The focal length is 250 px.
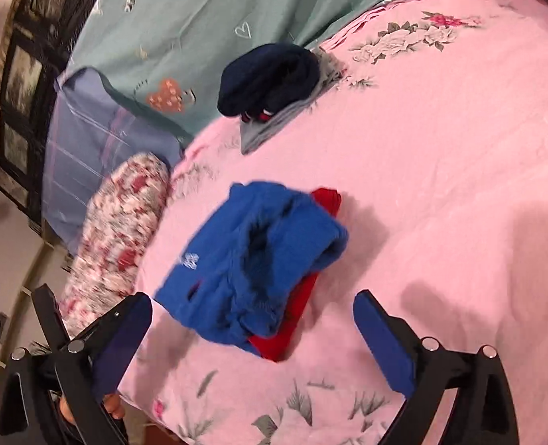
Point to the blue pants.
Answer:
(250, 263)

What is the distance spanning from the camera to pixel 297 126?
389 millimetres

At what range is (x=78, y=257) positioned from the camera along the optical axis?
74.4 centimetres

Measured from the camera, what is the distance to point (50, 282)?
153.4 centimetres

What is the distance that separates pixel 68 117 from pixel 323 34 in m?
0.987

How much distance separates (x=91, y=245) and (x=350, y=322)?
3.109ft

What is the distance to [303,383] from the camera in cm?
13.9

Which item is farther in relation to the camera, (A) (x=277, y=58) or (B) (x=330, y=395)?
(A) (x=277, y=58)

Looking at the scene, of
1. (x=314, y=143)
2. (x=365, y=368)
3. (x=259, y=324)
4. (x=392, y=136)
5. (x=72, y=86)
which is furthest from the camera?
(x=72, y=86)

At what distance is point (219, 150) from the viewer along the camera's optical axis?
0.620 metres

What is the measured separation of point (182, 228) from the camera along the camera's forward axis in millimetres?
513

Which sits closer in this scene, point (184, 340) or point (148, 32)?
point (184, 340)

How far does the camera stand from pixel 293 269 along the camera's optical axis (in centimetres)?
15.9

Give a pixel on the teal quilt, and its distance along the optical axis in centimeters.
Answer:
(218, 16), 47.0 centimeters

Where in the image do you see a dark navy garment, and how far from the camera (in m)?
[270, 78], 0.369 m

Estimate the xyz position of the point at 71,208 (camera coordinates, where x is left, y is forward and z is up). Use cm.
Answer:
(120.1, 109.6, 9.0)

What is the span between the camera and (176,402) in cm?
19.7

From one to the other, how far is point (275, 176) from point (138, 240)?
0.497 m

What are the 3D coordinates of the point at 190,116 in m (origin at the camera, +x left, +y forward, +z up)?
(0.278, 0.741, 0.362)

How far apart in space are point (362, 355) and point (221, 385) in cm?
13.3

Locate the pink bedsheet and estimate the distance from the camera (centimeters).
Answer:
(438, 183), 15.9 centimeters
